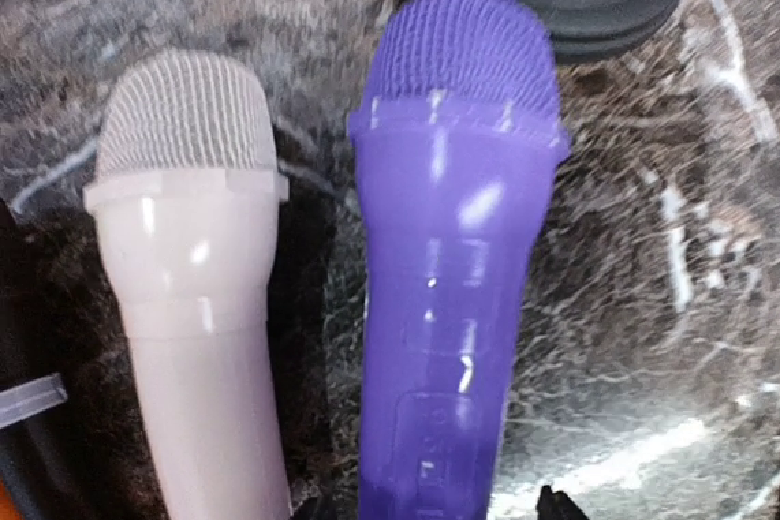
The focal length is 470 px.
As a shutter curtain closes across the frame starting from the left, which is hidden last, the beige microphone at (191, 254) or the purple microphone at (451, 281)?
the purple microphone

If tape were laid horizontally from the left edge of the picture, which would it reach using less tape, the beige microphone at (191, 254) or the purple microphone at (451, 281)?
the beige microphone

